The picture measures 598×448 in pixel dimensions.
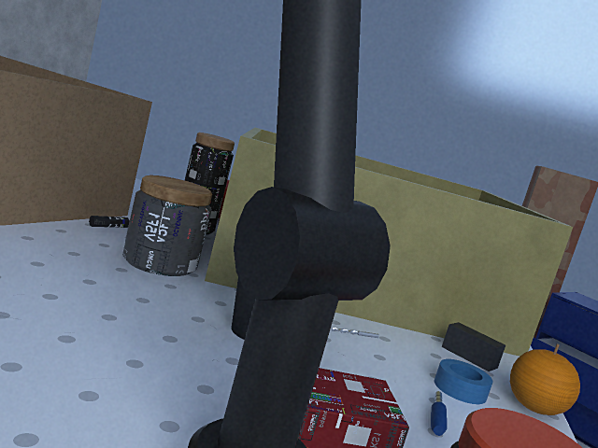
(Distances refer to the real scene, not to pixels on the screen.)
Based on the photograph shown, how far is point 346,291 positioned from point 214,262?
1.299ft

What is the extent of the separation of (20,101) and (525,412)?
0.611m

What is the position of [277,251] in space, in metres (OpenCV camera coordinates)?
(-0.009, 0.012, 0.258)

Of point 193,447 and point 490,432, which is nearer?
point 490,432

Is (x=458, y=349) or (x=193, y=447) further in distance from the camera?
(x=458, y=349)

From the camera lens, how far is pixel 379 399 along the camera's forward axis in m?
0.412

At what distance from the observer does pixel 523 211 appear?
76.7cm

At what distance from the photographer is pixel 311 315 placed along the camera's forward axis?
10.70 inches

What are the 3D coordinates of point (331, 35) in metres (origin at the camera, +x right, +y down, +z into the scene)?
(0.016, -0.091, 0.275)

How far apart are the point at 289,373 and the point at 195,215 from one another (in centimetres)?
38.2

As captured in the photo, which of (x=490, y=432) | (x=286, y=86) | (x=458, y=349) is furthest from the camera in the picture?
(x=458, y=349)

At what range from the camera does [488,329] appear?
67.9 cm

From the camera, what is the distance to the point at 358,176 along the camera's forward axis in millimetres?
639

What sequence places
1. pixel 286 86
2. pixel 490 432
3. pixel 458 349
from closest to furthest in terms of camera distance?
pixel 490 432 < pixel 286 86 < pixel 458 349

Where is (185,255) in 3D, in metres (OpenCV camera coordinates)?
(-0.125, 0.035, 0.641)

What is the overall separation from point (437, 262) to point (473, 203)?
80 mm

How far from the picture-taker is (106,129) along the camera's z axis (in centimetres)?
76.0

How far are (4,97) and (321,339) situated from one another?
0.501 m

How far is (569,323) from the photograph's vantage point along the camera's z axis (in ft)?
6.173

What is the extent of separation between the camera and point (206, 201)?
64.7 centimetres

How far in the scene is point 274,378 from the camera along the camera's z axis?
27.7cm

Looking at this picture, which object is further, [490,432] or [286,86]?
[286,86]

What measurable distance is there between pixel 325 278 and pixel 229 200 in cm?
39.3
